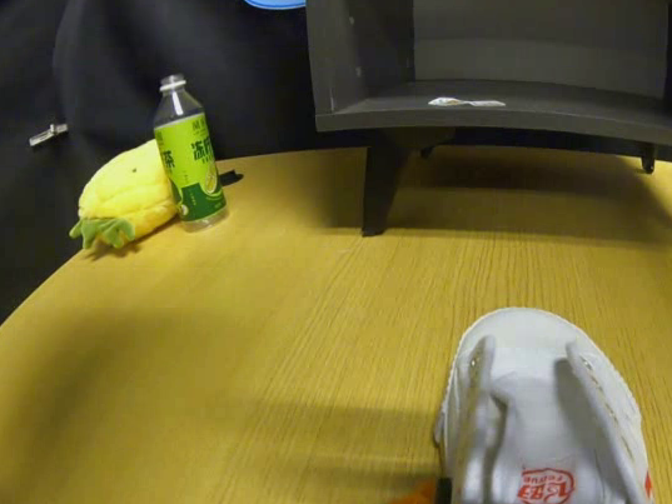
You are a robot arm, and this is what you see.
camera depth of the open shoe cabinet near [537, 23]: 428 millimeters
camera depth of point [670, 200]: 343 millimeters
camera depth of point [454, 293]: 265 millimeters
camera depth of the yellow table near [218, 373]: 243 millimeters
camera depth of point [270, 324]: 276 millimeters
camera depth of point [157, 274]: 388 millimeters
